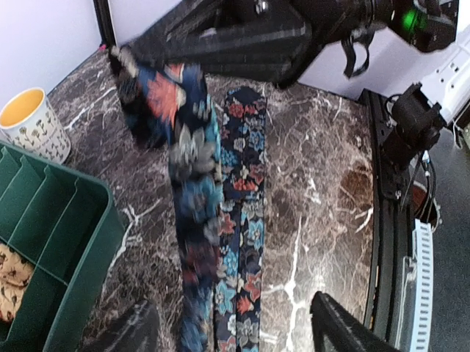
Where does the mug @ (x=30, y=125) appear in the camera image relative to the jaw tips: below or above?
The mug @ (x=30, y=125) appears above the jaw tips in the camera image.
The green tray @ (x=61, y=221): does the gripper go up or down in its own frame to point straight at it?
It's down in the gripper's frame.
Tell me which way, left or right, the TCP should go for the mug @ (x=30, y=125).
Left, I think.
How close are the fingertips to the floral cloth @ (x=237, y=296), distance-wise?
200 mm from the fingertips.
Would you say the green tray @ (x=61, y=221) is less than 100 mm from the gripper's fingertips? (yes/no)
no
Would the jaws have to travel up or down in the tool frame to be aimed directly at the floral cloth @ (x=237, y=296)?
It's down.
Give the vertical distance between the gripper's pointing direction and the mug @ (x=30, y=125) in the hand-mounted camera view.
44 mm up.
